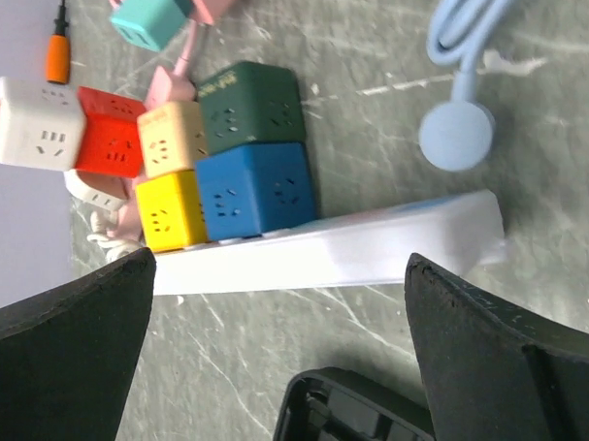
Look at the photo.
The strip near x=323, y=257 is the destination. Which way should the plug near x=458, y=136 be pushed: left or right?

Left.

Is the gripper's fingertip position short of the plug near x=458, y=136 after moving 20 centimeters forward? (yes/no)

No.

Determine whether the plug near x=458, y=136 is down or up from the strip near x=323, y=257 in the image.

Up.

